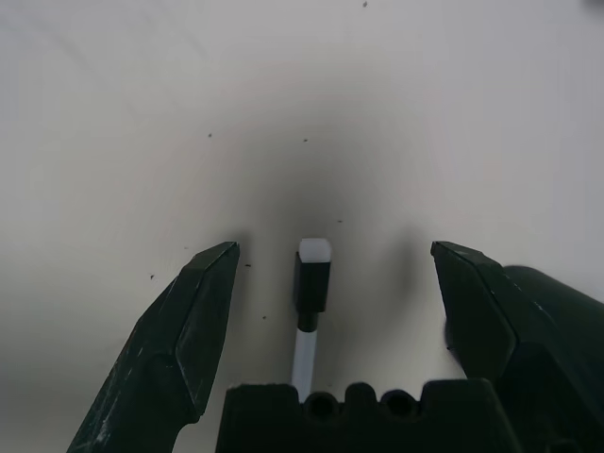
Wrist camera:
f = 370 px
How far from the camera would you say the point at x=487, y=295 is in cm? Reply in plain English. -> From the lens, the point at x=487, y=295 is about 9 cm away.
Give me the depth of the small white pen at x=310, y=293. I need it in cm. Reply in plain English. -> The distance from the camera to the small white pen at x=310, y=293 comes out to 15 cm.
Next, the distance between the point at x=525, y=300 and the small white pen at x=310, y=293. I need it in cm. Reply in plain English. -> As the crow flies, the point at x=525, y=300 to the small white pen at x=310, y=293 is 8 cm.
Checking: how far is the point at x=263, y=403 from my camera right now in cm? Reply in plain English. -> The distance between the lens and the point at x=263, y=403 is 6 cm.
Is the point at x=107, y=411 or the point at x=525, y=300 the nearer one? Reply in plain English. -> The nearer to the camera, of the point at x=107, y=411 and the point at x=525, y=300, is the point at x=107, y=411.
